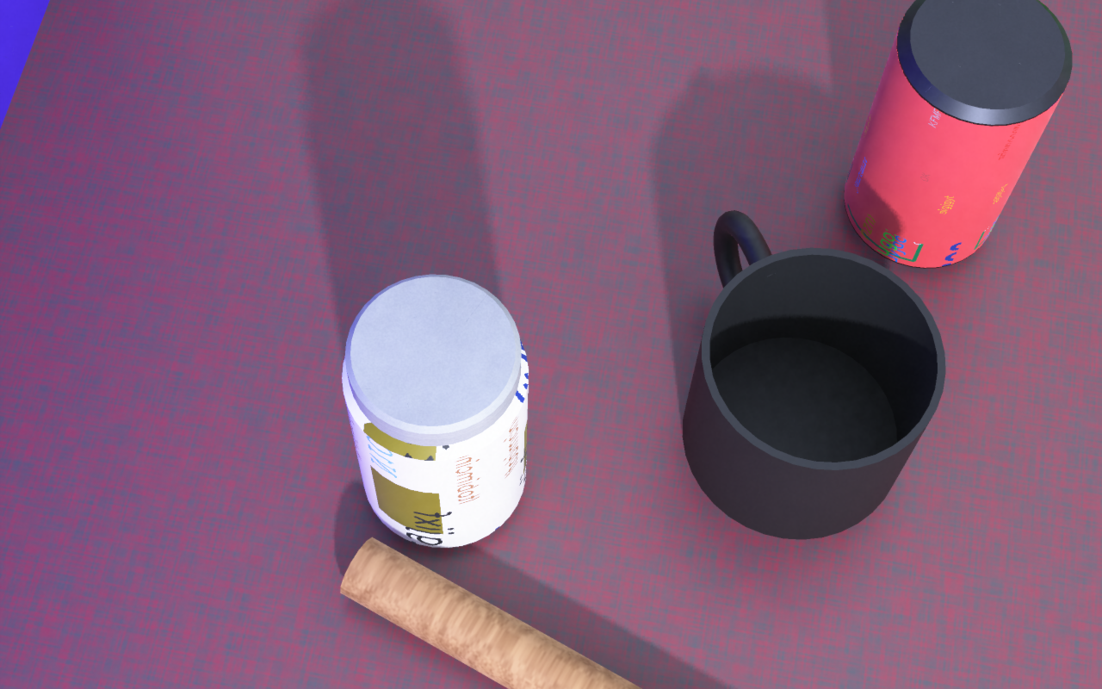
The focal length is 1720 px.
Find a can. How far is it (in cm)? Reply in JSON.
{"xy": [954, 126], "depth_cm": 63.9}
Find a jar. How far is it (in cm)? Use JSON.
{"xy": [438, 408], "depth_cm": 57.8}
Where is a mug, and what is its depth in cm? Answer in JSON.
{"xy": [807, 385], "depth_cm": 71.1}
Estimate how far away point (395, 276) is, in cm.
73.3
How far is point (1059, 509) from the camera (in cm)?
69.5
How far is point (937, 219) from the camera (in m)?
0.697
